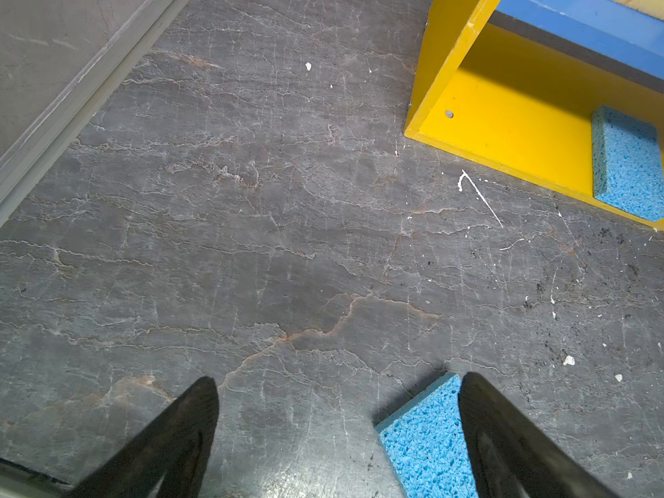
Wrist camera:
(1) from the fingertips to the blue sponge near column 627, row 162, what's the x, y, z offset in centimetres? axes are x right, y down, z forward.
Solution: (32.3, -12.5, 22.4)
